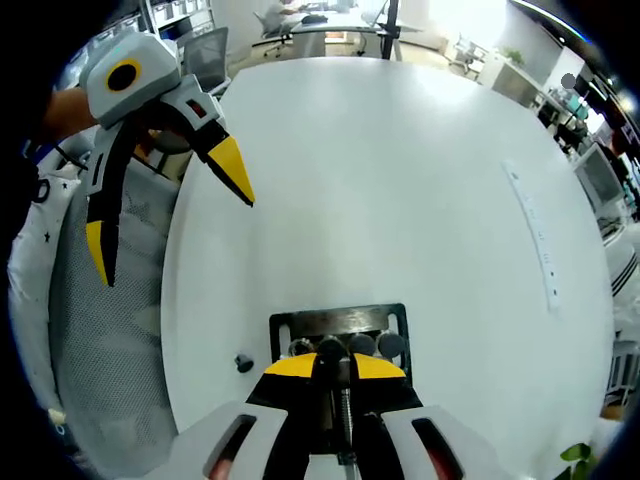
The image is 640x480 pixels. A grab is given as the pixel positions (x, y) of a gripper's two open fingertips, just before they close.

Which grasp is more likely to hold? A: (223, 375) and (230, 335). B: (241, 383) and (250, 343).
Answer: B

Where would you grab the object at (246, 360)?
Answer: [[236, 345], [254, 380]]

